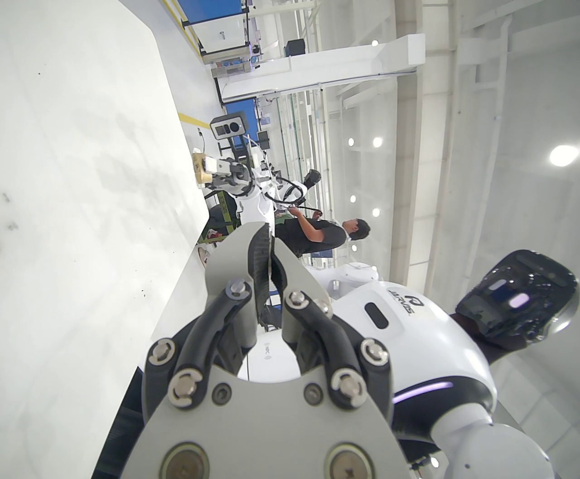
[request] Can you estimate how far point x=143, y=93 is from point x=304, y=160 (m)? Answer in JSON.
[reply] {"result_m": 5.69}
[request] Point x=332, y=36 or point x=143, y=93: which one is nearer the camera? Answer in JSON.
[reply] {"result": "point x=143, y=93"}
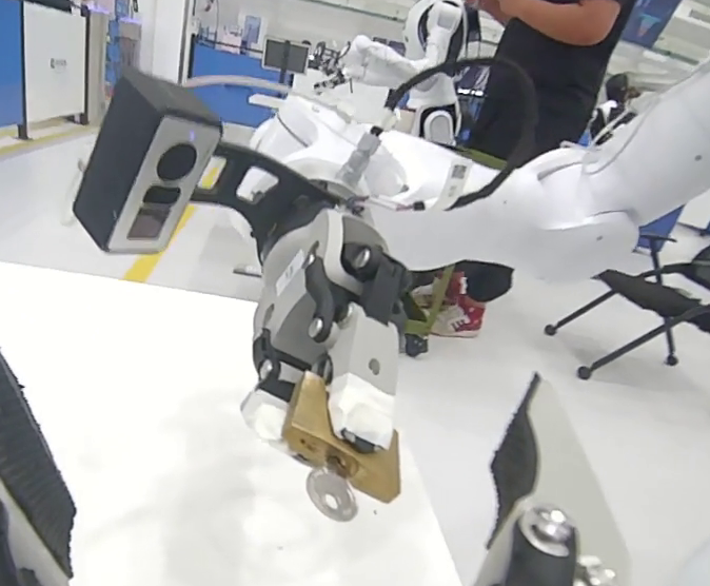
[request] Can you estimate how far point x=534, y=359 is from point x=560, y=324 (m)? Answer in JSON.
[reply] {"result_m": 0.49}
[request] Point x=556, y=319 or point x=114, y=534: which one is nearer the camera? Answer in JSON.
[reply] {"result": "point x=114, y=534"}
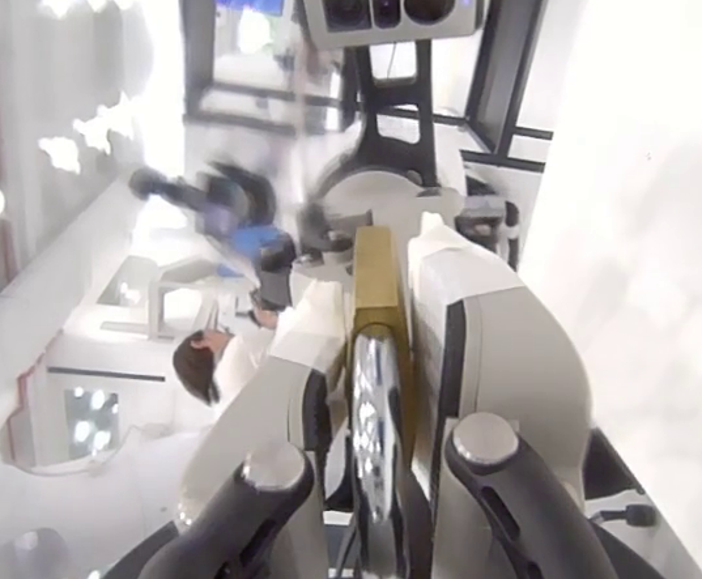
[request] Can you estimate how far point x=3, y=217 is from point x=109, y=250 (m)? Answer in JSON.
[reply] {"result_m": 0.84}
